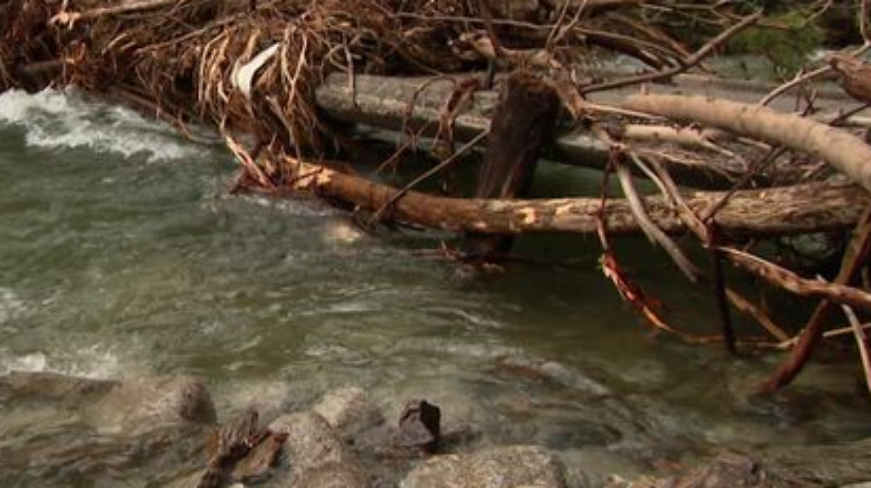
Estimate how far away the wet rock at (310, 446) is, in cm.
276.0
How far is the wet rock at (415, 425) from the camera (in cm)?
293.8
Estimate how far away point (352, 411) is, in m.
3.066
